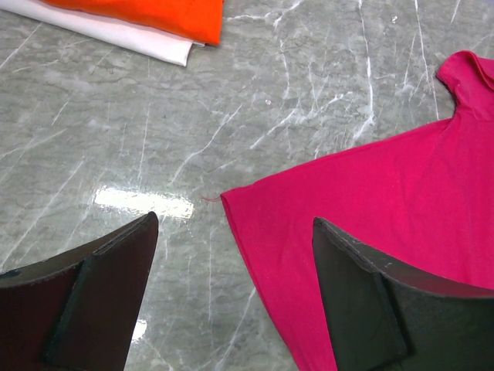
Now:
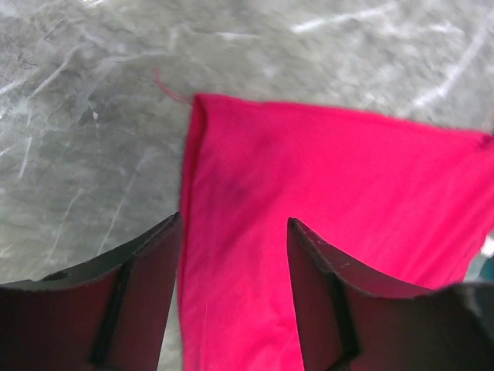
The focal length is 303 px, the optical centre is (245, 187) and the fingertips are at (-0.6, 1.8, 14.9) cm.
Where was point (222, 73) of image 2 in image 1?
[228, 181]
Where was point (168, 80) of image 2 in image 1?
[207, 195]
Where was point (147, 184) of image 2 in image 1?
[218, 244]
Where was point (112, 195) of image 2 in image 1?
[204, 255]
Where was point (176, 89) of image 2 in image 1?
[211, 196]
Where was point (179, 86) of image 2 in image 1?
[212, 195]
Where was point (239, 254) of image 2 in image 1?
[290, 269]
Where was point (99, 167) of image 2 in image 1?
[194, 243]
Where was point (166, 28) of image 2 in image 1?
[197, 177]
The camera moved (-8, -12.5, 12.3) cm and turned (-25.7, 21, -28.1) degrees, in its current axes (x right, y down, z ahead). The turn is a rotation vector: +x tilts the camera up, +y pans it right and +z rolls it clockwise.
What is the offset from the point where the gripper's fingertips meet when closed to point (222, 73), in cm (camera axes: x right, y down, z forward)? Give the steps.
Same point in image 1: (228, 181)
Lens distortion: small
Without the rotation = (228, 181) rotated by (25.7, -21, 28.1) degrees = (146, -11)
Shift in y = -11 - 73 = -84 px
Pixels from centre = -11 - 187 = -198 px
Depth = (focal length * move down - pixels from centre * move ahead) / shift = (303 * (-12.5) - (-198) * 12.3) / (-84) = (-3787.5 - (-2435.4)) / (-84) = -1352.1 / (-84) = 16.1 cm
Right of the camera = (x - centre x) * depth / focal length = (222 - 245) * 16.1 / 303 = -1.2 cm
Down from the camera = (y - centre y) * depth / focal length = (73 - 187) * 16.1 / 303 = -6.1 cm
Offset = (right, down, depth) - fingertips = (-1.2, -6.1, 16.1) - (-0.6, 1.8, 14.9) = (-0.6, -7.9, 1.2) cm
If I closed now, would that point be between the fingertips? no
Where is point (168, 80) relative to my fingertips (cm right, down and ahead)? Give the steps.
Same point in image 1: (207, 195)
Lens distortion: small
Without the rotation = (207, 195) rotated by (25.7, -21, 28.1) degrees = (114, -11)
Shift in y = -11 - 80 = -91 px
Pixels from centre = -11 - 187 = -198 px
Depth = (focal length * move down - pixels from centre * move ahead) / shift = (303 * (-12.5) - (-198) * 12.3) / (-91) = (-3787.5 - (-2435.4)) / (-91) = -1352.1 / (-91) = 14.9 cm
Right of the camera = (x - centre x) * depth / focal length = (168 - 245) * 14.9 / 303 = -3.8 cm
Down from the camera = (y - centre y) * depth / focal length = (80 - 187) * 14.9 / 303 = -5.3 cm
Offset = (right, down, depth) - fingertips = (-3.8, -5.3, 14.9) - (-0.6, 1.8, 14.9) = (-3.2, -7.1, 0.0) cm
If I closed now, would that point be between the fingertips? no
